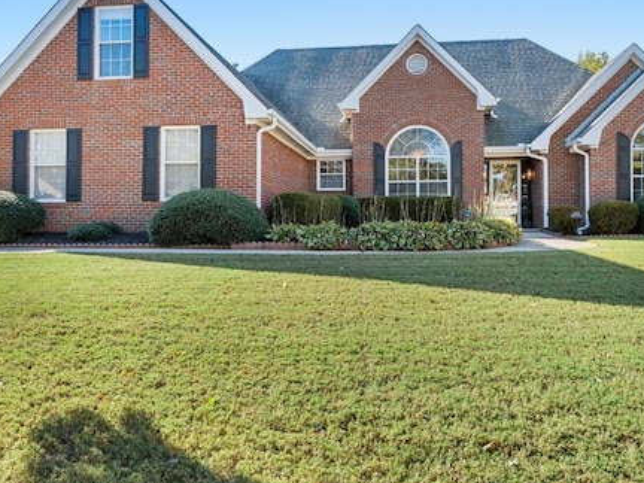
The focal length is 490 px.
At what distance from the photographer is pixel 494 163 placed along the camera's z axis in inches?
694

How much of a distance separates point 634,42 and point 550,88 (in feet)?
10.5

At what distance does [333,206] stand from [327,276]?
677 cm

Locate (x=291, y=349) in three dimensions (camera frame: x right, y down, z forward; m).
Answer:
(-0.25, 0.90, 4.20)

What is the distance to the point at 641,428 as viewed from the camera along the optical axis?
3.07m

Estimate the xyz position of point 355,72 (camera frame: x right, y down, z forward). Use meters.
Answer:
(1.41, -7.10, 20.29)

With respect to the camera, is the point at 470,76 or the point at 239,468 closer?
the point at 239,468

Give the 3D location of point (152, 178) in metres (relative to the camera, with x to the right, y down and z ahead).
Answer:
(-4.37, -1.65, 12.74)

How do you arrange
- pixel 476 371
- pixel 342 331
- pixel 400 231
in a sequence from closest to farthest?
pixel 476 371
pixel 342 331
pixel 400 231

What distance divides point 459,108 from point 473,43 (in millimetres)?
6911

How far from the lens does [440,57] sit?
1555cm

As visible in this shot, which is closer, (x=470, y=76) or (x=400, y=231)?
(x=400, y=231)

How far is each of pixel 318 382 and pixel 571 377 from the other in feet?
6.12

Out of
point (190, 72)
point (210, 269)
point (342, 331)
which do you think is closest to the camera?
point (342, 331)

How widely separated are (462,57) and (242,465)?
20707mm

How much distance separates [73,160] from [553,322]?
1237cm

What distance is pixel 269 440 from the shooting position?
306 cm

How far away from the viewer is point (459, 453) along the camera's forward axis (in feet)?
9.55

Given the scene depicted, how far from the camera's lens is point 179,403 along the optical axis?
3.46 m

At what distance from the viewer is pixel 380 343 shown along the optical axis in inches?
169

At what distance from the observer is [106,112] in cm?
1283

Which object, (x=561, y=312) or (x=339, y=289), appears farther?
(x=339, y=289)

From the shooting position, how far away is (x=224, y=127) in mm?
12436
